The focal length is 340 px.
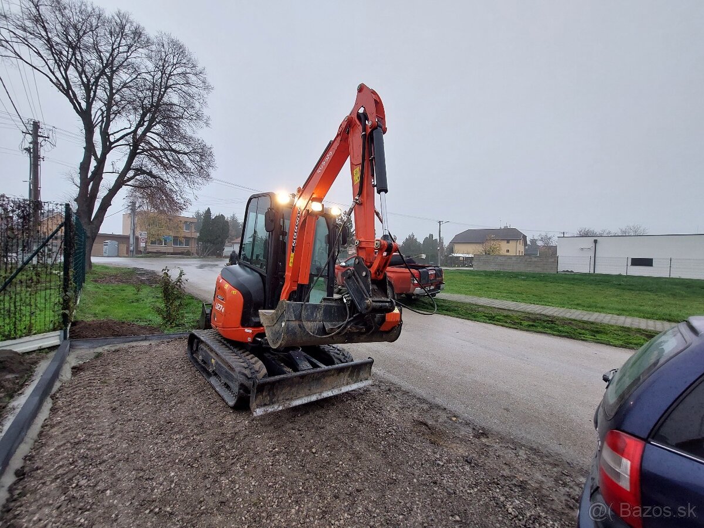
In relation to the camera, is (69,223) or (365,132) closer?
(365,132)

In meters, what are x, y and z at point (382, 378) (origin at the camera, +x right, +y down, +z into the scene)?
(0.43, 1.65, 4.82)

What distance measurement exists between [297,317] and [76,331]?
5.37 metres

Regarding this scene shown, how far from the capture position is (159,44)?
18.8m

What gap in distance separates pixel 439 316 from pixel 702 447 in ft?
29.2

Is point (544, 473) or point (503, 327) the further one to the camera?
point (503, 327)

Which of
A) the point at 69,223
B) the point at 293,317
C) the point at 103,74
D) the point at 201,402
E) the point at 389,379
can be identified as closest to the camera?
the point at 293,317

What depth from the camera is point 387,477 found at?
2.68 meters

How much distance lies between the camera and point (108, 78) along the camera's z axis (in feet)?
58.1

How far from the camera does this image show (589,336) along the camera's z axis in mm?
7824

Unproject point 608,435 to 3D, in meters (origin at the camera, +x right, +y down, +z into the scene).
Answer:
(1.17, 0.78, 1.53)

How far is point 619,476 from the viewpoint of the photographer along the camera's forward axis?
1.42m

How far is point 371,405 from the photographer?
12.9ft

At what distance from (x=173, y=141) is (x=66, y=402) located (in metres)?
19.6

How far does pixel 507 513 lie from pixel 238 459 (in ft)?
6.91

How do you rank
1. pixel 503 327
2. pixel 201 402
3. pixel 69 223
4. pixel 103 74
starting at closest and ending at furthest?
1. pixel 201 402
2. pixel 69 223
3. pixel 503 327
4. pixel 103 74

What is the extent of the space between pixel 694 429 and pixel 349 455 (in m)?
2.37

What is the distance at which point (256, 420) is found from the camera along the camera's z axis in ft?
11.5

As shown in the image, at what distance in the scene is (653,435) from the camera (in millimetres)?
1377

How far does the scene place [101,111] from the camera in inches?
711

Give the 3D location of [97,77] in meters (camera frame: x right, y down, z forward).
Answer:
(-13.13, -9.65, 17.31)

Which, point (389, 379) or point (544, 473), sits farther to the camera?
point (389, 379)

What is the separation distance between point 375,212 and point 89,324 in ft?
20.8
